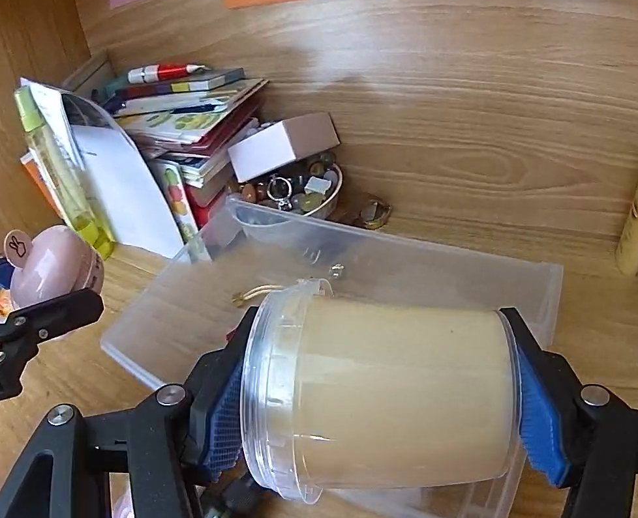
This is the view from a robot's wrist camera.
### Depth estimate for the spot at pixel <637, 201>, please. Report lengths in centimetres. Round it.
Relative to the camera, the spot at pixel <637, 201> sits at a depth of 24 centimetres.

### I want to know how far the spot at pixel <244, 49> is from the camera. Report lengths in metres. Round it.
Seen from the camera, the spot at pixel <244, 49> lies at a depth of 0.35 metres.

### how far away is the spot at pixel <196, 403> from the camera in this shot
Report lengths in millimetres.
Looking through the camera, the spot at pixel <196, 403> is about 79 millimetres away.

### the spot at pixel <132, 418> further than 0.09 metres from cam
No.

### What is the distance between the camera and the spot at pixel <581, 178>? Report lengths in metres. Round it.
The camera is separated from the spot at pixel <581, 178> by 0.28 metres.

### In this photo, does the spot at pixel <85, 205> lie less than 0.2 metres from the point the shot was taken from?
No.

